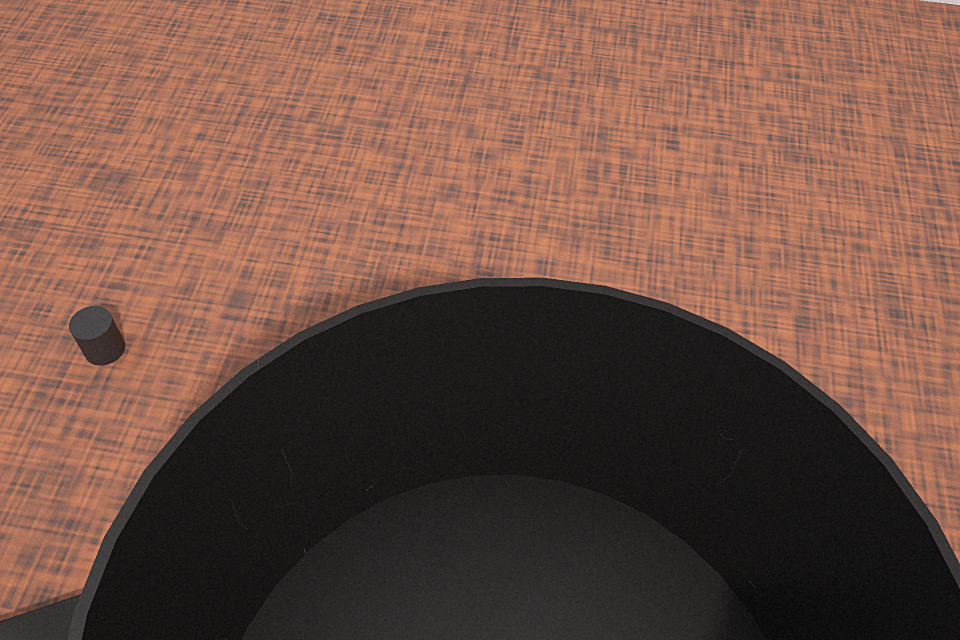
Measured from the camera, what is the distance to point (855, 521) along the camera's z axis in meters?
0.243

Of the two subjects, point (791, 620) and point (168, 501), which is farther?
point (791, 620)

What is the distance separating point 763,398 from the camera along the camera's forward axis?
252mm

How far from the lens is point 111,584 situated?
0.209 m

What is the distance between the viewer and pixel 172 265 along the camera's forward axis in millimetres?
401

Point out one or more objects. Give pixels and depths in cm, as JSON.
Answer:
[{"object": "cap", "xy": [97, 335], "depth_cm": 35.6}]

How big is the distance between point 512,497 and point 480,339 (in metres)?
0.088

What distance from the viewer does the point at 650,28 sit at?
507 mm

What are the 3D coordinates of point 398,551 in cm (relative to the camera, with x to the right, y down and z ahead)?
(-2.9, 8.2, 32.4)

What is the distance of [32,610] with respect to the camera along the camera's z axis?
0.306 m

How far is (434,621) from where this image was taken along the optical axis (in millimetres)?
310

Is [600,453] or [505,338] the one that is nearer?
[505,338]

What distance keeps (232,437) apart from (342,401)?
0.039m

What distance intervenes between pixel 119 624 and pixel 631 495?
18.0 centimetres

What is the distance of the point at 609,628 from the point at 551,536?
3.7 centimetres

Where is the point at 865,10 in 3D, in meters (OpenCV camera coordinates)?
(0.218, -0.175, 0.522)

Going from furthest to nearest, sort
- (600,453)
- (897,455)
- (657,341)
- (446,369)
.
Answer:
(897,455) > (600,453) > (446,369) > (657,341)

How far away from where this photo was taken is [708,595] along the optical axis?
318 millimetres
